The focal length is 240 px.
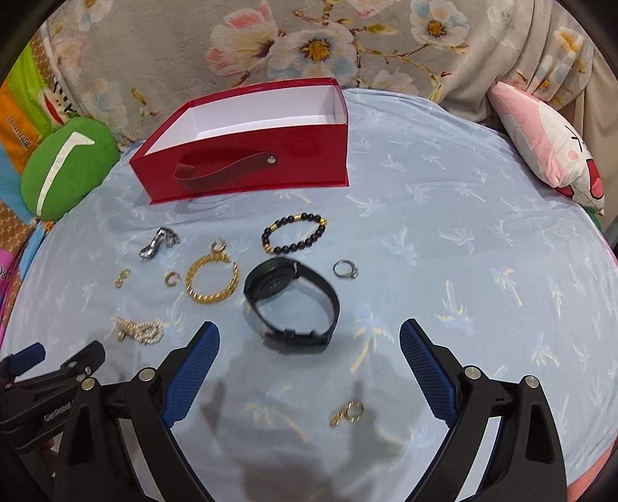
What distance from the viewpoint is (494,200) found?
29.0 cm

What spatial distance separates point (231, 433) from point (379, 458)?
110 mm

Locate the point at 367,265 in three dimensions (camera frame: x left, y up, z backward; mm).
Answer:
(-55, -5, -229)

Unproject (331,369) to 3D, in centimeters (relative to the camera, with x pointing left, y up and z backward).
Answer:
(-1.6, -8.4, -17.0)

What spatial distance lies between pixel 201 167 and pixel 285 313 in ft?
0.756

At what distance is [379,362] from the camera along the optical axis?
0.170 m

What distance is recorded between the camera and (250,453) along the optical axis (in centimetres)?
12.9

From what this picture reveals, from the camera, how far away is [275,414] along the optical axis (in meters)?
0.149

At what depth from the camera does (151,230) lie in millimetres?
290

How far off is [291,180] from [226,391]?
0.264 m

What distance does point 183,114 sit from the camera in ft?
1.278

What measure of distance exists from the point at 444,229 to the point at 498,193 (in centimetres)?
18.3

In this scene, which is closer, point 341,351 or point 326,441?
point 326,441

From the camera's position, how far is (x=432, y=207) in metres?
0.280

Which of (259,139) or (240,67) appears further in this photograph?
(240,67)

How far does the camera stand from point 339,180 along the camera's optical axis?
31.2 centimetres

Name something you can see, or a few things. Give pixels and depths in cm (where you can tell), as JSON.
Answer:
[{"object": "black watch", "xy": [293, 305], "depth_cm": 20.7}, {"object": "pink cushion", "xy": [548, 151]}, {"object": "gold bangle", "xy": [210, 280]}, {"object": "floral blanket", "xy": [309, 46]}, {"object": "silver ring", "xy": [344, 268]}, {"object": "pearl bracelet", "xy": [139, 329]}]

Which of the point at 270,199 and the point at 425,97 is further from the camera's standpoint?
the point at 425,97
